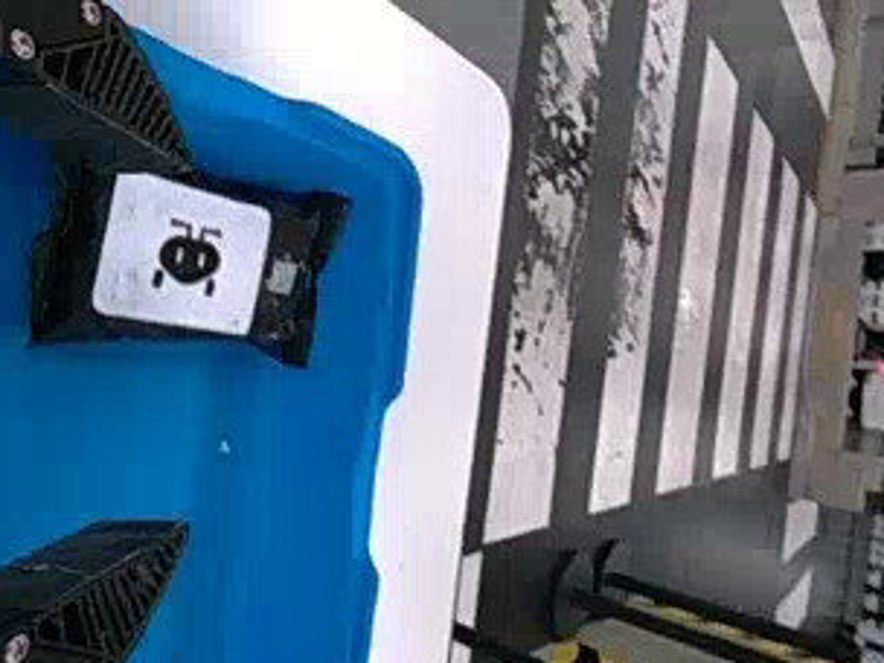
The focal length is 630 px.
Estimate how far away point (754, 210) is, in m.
3.925
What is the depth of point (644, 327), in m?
2.717
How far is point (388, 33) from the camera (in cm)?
38.1
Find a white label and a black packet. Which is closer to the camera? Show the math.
White label: at (187, 239), depth ≈ 25.0 cm
Black packet: at (306, 216), depth ≈ 29.9 cm
Comparison: 25.0 < 29.9
Closer to the camera: white label
